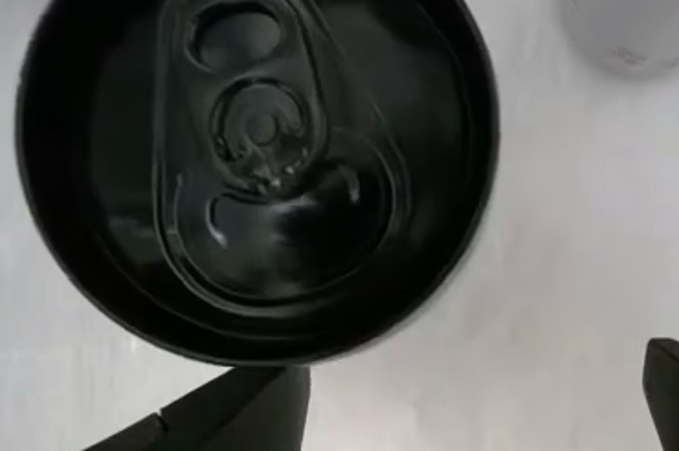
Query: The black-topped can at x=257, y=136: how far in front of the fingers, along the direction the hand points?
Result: 0.017 meters
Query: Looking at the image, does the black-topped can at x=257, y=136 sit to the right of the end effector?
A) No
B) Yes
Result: A)
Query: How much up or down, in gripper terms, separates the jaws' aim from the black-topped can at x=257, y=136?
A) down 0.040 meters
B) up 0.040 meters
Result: B)
